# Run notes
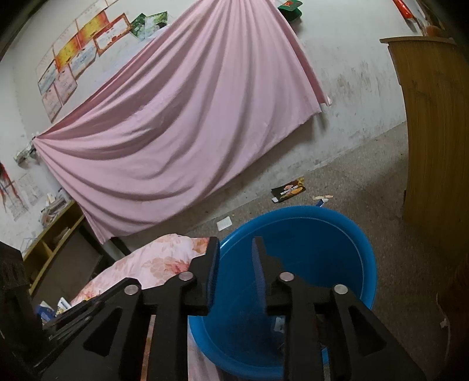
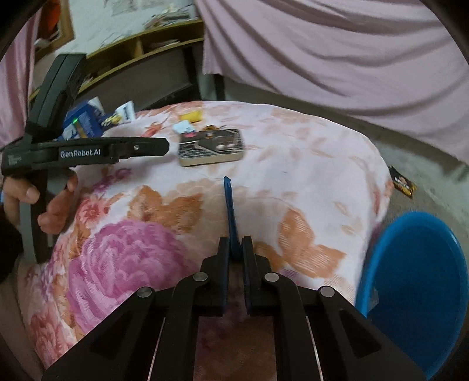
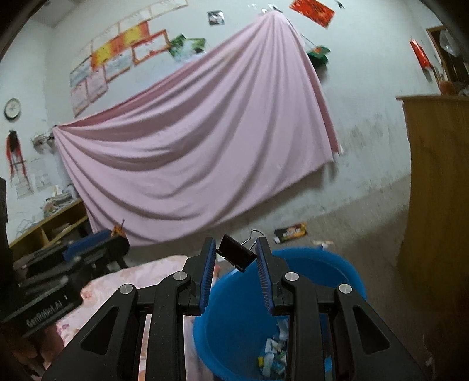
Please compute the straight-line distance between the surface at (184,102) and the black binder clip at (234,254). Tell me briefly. Just about 99.0cm.
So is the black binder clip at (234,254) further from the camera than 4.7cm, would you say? Yes.
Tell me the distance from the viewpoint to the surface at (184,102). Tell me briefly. Approximately 88.7cm.
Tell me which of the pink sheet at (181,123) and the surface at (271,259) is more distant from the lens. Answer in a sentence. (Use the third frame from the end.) That would be the pink sheet at (181,123).
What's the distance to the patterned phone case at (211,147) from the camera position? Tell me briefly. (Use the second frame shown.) 18.9cm or so.
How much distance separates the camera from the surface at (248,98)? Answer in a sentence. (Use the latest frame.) It's roughly 90.6cm from the lens.
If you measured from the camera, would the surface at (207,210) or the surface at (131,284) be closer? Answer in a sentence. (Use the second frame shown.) The surface at (131,284) is closest.
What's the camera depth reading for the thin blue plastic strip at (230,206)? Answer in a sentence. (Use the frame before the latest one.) It's roughly 14.4cm from the lens.
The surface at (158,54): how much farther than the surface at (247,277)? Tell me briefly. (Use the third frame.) 49.2cm, approximately.
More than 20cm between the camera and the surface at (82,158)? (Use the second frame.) No.
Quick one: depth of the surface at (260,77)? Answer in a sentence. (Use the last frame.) The camera is 86.0cm from the surface at (260,77).
